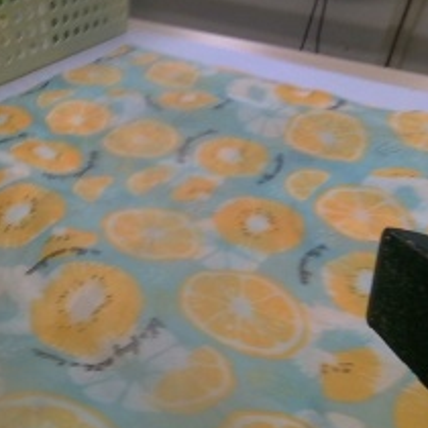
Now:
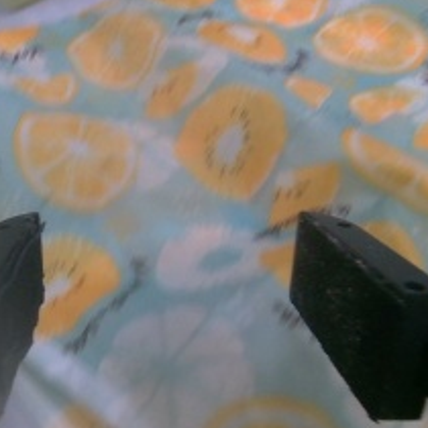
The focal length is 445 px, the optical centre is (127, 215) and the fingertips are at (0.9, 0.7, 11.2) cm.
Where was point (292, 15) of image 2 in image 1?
[87, 127]
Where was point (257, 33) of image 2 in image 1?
[58, 150]
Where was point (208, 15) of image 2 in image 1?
[24, 136]
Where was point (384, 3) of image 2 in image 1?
[148, 116]
